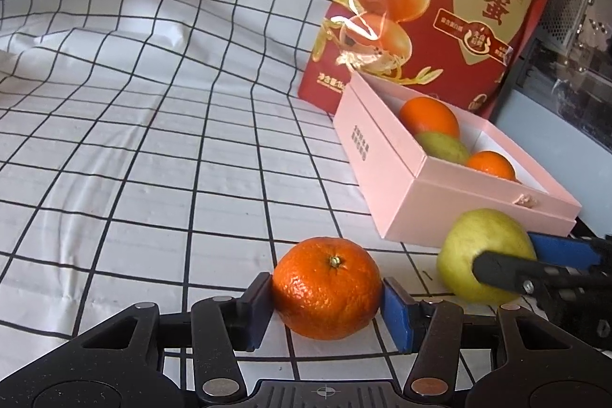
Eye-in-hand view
Prompt: If you measured from the camera, would the mandarin at pixel [327, 280] or the green round fruit at pixel [479, 231] be closer?
Response: The mandarin.

Prompt: How wide is the mandarin at pixel [327, 280], for grasping purposes?
Response: 4.3 cm.

